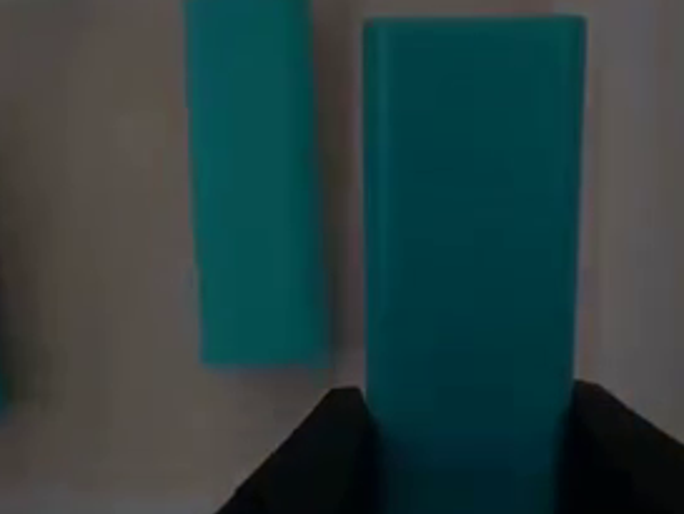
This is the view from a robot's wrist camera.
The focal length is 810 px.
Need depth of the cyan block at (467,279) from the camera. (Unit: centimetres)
8.9 cm
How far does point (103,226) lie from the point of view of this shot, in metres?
0.181 m
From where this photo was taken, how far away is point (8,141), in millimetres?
186 mm
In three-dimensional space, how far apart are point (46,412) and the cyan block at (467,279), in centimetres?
12.5 cm
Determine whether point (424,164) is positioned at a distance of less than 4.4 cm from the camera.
no
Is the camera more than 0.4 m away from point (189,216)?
no
